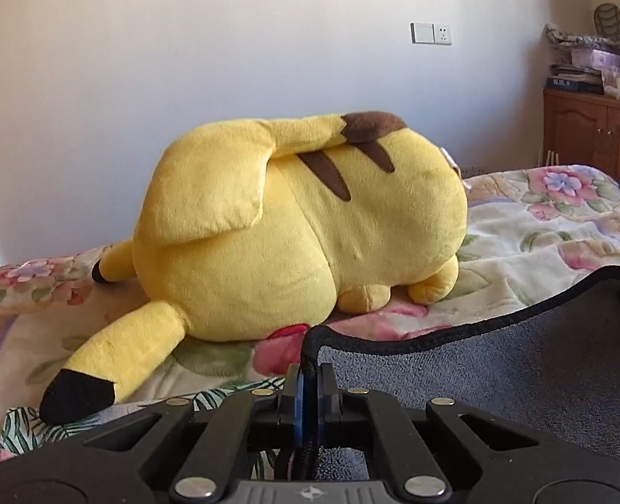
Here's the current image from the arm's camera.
### Check: the point at (43, 123) nearer than 300 centimetres to camera?
(A) No
(B) Yes
B

### What is the distance between the camera and the point at (112, 280)?
(A) 122 centimetres
(B) 78 centimetres
(C) 33 centimetres
(D) 51 centimetres
D

### Going by depth from the camera, is the point at (126, 460) the nearer one relative to the point at (340, 192)?
(A) Yes
(B) No
A

### Give me the depth of the point at (452, 31).
(A) 127 centimetres
(B) 606 centimetres
(C) 278 centimetres
(D) 1322 centimetres
A

